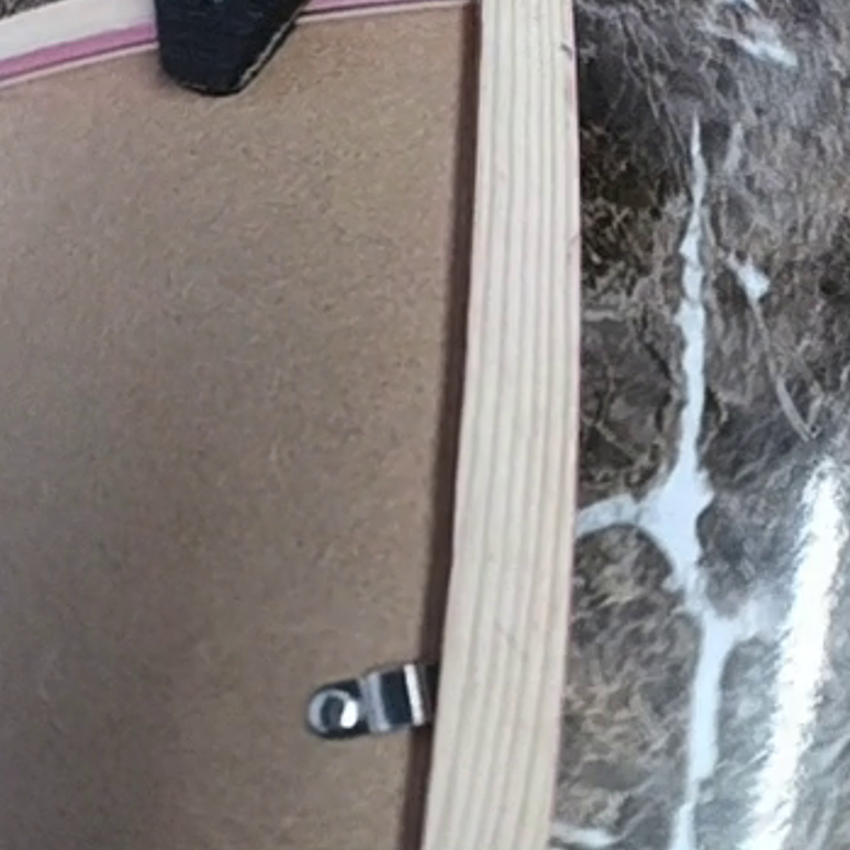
Q1. What is the longest measurement of the small metal clip located at (x=390, y=700) in m? Round it.
A1. 0.02 metres

Q2. How far away does the small metal clip located at (x=390, y=700) sit from the point where this was shot in m? Round it.
A2. 0.11 metres

